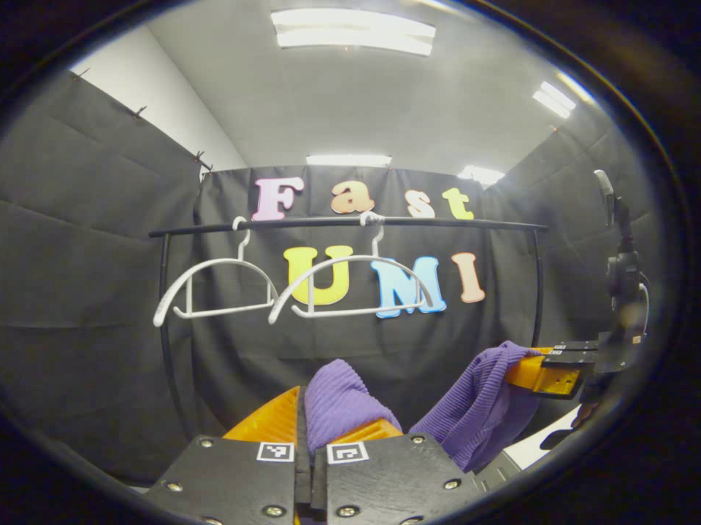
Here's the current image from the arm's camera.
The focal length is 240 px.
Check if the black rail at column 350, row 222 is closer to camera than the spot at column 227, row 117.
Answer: Yes.
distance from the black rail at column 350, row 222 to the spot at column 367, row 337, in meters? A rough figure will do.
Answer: Around 0.69 meters, point to point.
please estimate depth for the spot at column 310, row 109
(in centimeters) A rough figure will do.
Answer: Depth: 202 centimeters.
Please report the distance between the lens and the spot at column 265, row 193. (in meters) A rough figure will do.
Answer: Looks like 1.25 meters.
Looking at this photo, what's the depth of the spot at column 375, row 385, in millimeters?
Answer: About 874 millimeters from the camera.
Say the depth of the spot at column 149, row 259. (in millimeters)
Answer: Depth: 752 millimeters.
